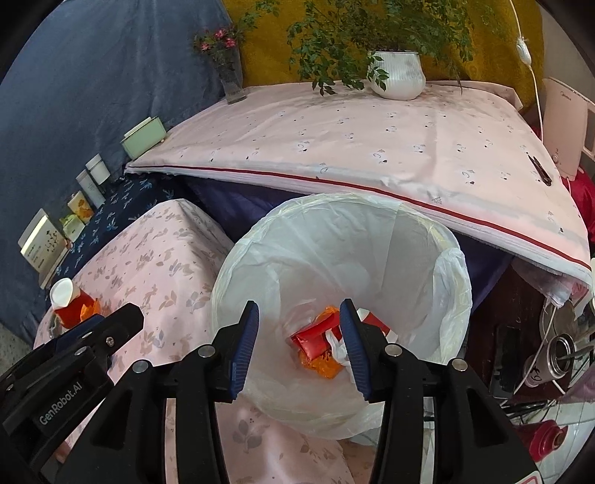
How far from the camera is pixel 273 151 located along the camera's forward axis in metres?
0.35

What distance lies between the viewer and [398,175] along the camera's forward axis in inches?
9.78

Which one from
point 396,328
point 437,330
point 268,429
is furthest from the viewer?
point 396,328

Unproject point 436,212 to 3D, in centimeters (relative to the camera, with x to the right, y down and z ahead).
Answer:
(15.3, -4.3, 22.1)

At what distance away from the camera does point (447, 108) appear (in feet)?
1.29

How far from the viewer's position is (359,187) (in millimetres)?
271

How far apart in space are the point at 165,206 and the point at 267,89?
83.7 cm

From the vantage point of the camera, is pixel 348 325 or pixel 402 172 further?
pixel 402 172

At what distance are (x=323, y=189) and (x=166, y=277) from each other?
248 mm

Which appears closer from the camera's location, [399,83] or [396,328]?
[396,328]

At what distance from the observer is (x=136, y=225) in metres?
0.42

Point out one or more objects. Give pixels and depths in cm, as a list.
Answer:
- white-lined trash bin (454, 283): 17.2 cm

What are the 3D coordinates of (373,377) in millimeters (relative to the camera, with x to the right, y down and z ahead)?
(25, 42, 66)

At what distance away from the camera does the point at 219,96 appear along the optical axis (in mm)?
1009

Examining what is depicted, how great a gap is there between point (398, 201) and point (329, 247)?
0.419 feet

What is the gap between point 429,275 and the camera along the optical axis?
224mm

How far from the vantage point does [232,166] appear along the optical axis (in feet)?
1.25

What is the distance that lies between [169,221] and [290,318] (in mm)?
285
